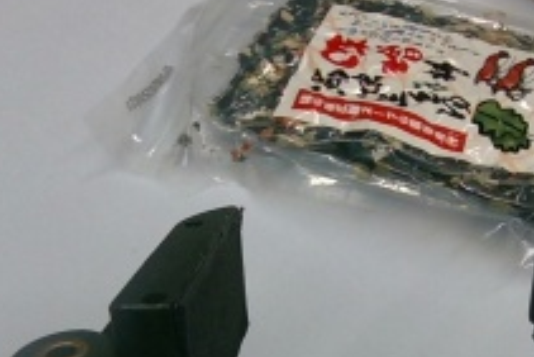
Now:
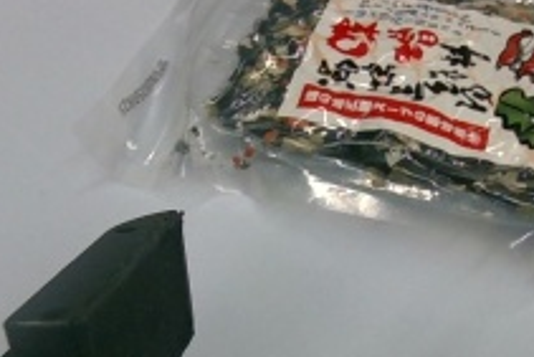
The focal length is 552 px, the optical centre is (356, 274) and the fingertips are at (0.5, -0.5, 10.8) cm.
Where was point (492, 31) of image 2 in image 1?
[472, 51]
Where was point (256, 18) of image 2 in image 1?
[257, 31]
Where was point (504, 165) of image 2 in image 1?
[480, 165]
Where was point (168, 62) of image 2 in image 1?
[173, 67]
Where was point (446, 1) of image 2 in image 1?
[431, 24]
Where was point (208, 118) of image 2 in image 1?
[209, 115]
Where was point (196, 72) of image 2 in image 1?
[199, 75]
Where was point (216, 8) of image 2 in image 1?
[219, 22]
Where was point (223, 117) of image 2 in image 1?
[224, 115]
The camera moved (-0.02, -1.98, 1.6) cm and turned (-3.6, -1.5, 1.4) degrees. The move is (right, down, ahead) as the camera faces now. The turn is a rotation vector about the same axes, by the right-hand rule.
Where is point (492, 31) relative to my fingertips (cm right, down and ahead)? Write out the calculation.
Same point in image 1: (472, 51)
Lens distortion: small
Without the rotation = (472, 51) rotated by (3.6, 1.5, -1.4) degrees = (485, 5)
Parallax in y = 5 - 31 = -26 px
Pixels from centre = 5 - 274 = -269 px
Depth = (focal length · move down - pixels from centre · move ahead) / parallax = (552 · (-1.98) - (-269) · 1.6) / (-26) = (-1092.96 - (-430.4)) / (-26) = -662.56 / (-26) = 25.5 cm
Right of the camera = (x - centre x) · depth / focal length = (492 - 356) · 25.5 / 552 = 6.3 cm
Down from the camera = (y - centre y) · depth / focal length = (31 - 274) · 25.5 / 552 = -11.2 cm
Offset = (right, down, depth) - fingertips = (6.3, -11.2, 25.5) - (0.5, -0.5, 10.8) = (5.8, -10.7, 14.7) cm
Between the fingers? no
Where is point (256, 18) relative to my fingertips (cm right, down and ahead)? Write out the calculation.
Same point in image 1: (257, 31)
Lens distortion: small
Without the rotation = (257, 31) rotated by (3.6, 1.5, -1.4) degrees = (263, -8)
Parallax in y = -8 - 18 = -26 px
Pixels from centre = -8 - 274 = -282 px
Depth = (focal length · move down - pixels from centre · move ahead) / parallax = (552 · (-1.98) - (-282) · 1.6) / (-26) = (-1092.96 - (-451.2)) / (-26) = -641.76 / (-26) = 24.7 cm
Right of the camera = (x - centre x) · depth / focal length = (256 - 356) · 24.7 / 552 = -4.5 cm
Down from the camera = (y - centre y) · depth / focal length = (18 - 274) · 24.7 / 552 = -11.5 cm
Offset = (right, down, depth) - fingertips = (-4.5, -11.5, 24.7) - (0.5, -0.5, 10.8) = (-5.0, -11.0, 13.9) cm
Between the fingers? no
